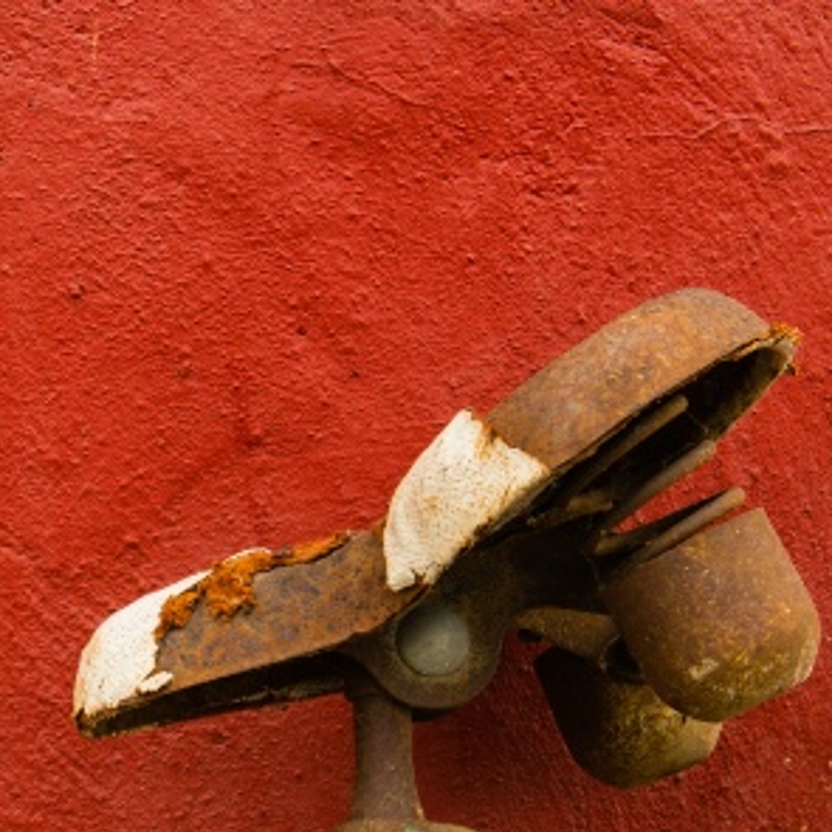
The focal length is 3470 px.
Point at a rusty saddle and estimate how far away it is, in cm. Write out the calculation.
Position in the image: (520, 565)
Edge pixels: (74, 700), (740, 497)
Apparent size = √((740 - 74)² + (700 - 497)²) = 696 px
Real size ≈ 21.9 cm
Depth = focal length × real size / apparent size = 3470 × 21.9 / 696 = 109.2 cm
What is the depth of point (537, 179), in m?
1.236
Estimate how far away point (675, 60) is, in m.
1.236
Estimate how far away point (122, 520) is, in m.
1.242
